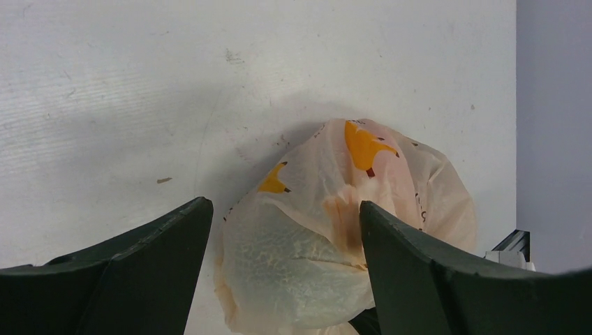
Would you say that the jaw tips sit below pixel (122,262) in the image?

No.

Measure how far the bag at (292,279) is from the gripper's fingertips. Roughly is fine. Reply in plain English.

8 centimetres from the fingertips.

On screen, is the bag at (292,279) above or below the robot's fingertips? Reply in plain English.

The bag at (292,279) appears below the robot's fingertips in the image.

